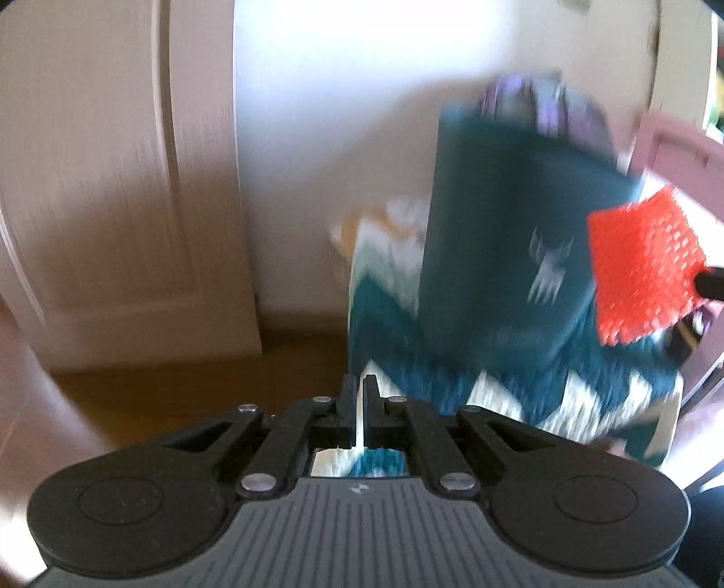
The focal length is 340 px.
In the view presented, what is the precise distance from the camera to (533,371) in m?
0.397

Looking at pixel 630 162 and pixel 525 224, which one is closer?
pixel 525 224

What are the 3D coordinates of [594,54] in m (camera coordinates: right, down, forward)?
(0.545, -0.562, 0.473)

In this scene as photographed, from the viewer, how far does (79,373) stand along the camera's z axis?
748mm

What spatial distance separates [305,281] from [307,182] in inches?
10.59

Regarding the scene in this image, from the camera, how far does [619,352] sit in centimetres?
45.7

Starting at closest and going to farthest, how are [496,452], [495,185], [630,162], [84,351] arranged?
1. [496,452]
2. [495,185]
3. [630,162]
4. [84,351]

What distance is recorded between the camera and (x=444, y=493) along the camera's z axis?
0.055 m

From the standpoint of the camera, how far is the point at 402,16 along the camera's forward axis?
47.9 cm

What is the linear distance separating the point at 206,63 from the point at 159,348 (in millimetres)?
697

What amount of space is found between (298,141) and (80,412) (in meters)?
0.910

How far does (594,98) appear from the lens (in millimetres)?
545

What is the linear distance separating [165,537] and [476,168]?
29.9 cm

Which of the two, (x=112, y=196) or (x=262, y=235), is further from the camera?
(x=262, y=235)

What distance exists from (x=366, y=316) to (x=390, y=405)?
1.255 feet

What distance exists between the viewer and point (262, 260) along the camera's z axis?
2.688ft

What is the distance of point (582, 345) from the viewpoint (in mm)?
467

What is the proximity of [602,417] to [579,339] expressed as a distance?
14.6cm

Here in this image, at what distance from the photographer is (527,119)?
0.510 metres

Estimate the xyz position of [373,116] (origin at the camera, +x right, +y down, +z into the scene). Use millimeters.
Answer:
(30, -369, 616)

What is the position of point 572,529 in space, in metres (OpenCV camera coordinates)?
(0.036, 0.039, 0.038)

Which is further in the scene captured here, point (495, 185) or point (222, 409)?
point (222, 409)

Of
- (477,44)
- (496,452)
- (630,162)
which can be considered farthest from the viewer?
(630,162)
